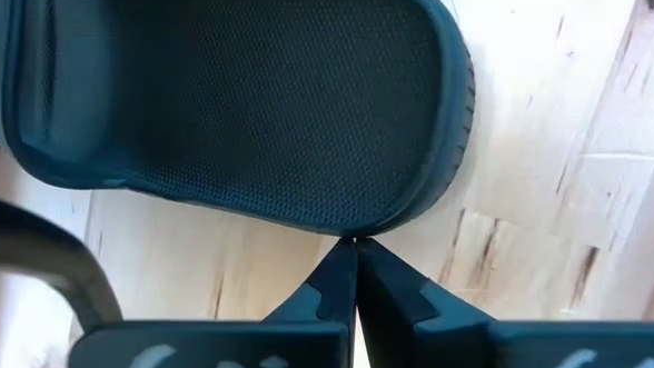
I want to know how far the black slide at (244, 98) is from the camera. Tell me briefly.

The depth at the black slide at (244, 98) is 129 millimetres.

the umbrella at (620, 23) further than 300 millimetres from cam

I don't see the umbrella anywhere in the frame.

